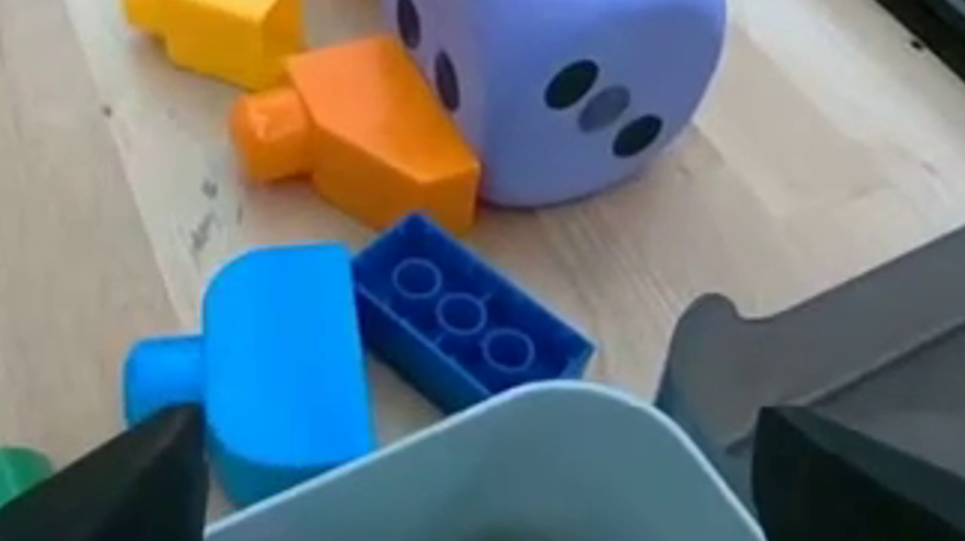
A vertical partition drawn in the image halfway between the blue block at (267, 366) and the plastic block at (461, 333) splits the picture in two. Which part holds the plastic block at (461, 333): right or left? right
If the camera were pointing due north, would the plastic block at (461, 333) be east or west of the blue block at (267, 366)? east
